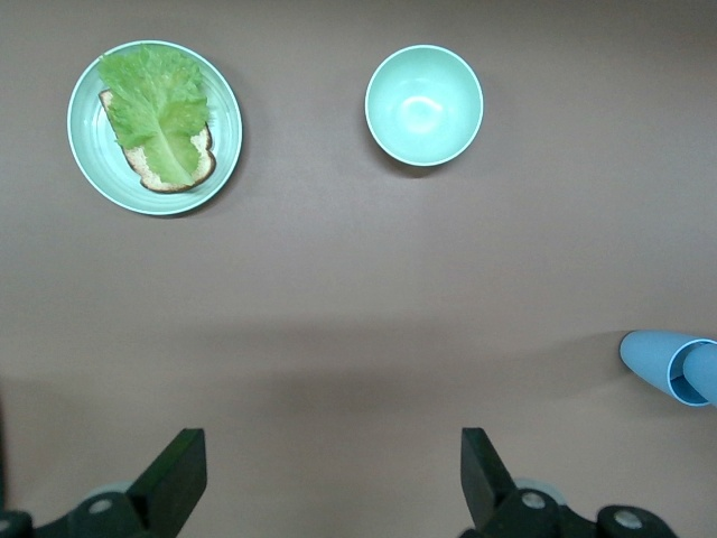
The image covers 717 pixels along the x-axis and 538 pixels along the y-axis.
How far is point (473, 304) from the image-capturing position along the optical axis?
56.5 cm

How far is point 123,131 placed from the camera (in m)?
0.499

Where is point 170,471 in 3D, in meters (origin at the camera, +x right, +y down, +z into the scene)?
(-0.055, 0.057, 0.124)

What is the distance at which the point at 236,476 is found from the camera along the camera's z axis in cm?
57.2

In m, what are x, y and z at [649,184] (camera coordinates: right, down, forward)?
(0.375, -0.117, 0.562)

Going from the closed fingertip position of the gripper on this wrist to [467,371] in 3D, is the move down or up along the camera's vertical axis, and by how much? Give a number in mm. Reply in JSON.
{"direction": "down", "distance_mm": 67}

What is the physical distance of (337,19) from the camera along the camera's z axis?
522 millimetres

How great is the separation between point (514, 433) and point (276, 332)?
34.9cm

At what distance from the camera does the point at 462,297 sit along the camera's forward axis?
0.564 m

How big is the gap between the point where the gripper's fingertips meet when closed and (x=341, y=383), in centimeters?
41.1

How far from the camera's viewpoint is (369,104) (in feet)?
1.624

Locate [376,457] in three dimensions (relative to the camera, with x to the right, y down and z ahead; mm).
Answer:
(20, 246, 579)

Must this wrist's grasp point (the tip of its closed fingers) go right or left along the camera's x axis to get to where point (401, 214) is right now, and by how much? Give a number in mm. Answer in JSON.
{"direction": "right", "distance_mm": 60}

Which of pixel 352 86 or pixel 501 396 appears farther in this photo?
pixel 501 396

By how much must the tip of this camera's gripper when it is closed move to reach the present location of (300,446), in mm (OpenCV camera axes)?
(-71, 166, 408)

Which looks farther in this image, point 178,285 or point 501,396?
point 501,396

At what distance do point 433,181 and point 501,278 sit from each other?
6.08 inches

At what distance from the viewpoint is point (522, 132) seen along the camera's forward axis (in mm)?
547

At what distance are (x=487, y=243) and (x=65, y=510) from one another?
0.651 metres

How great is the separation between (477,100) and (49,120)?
1.663 ft

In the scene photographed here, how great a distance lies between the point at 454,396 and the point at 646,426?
278mm

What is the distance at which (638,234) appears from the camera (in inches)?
22.37

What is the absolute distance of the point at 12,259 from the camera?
0.528m

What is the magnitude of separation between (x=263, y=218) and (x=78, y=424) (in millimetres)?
358

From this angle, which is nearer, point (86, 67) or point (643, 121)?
point (86, 67)
